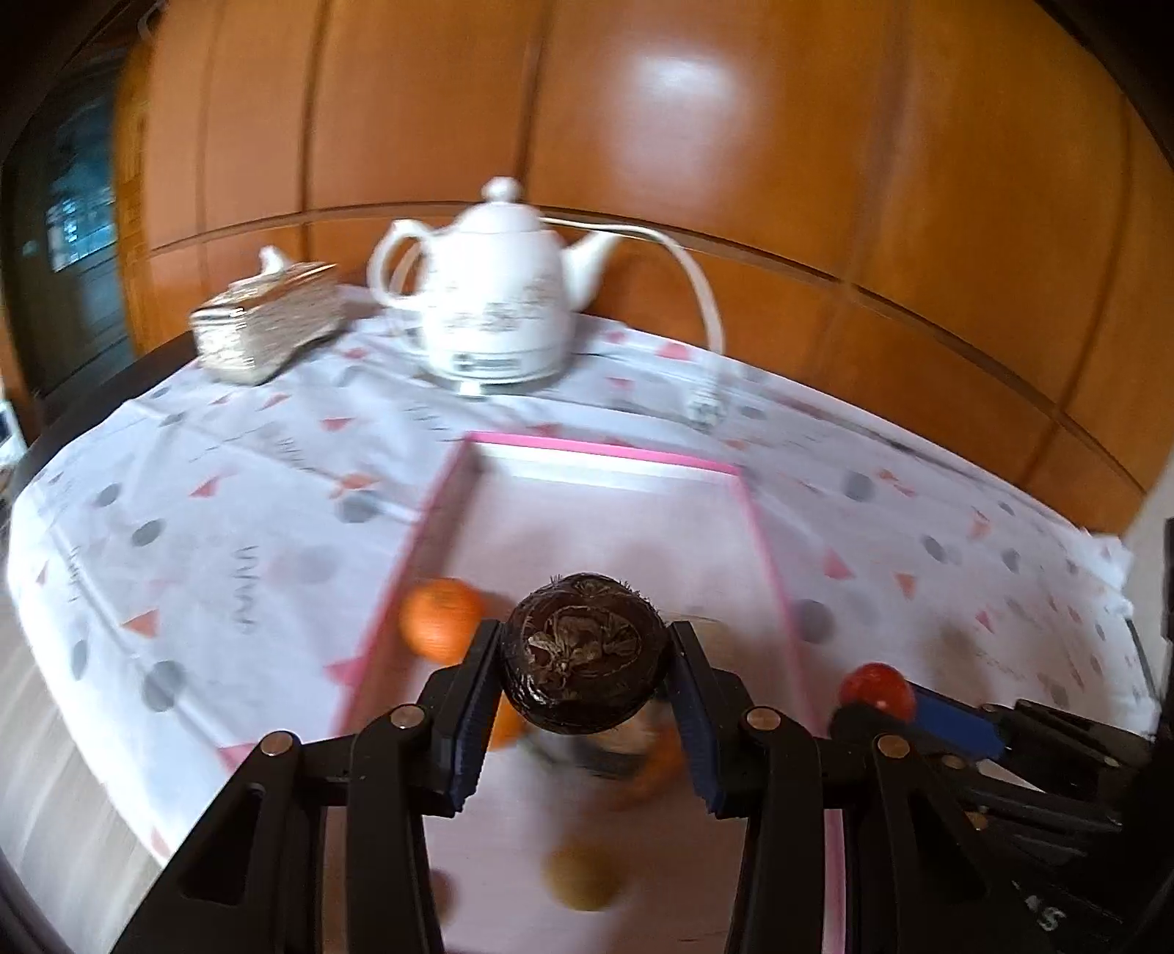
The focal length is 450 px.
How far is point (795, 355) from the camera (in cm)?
45.8
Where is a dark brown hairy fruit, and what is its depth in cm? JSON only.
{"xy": [584, 665], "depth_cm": 9.8}
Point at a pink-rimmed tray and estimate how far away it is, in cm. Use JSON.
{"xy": [610, 450], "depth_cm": 29.5}
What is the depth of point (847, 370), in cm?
44.5
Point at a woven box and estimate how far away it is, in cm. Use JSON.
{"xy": [268, 335], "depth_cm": 37.3}
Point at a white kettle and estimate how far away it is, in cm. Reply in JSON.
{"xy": [503, 309], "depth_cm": 34.4}
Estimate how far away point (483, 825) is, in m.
0.138
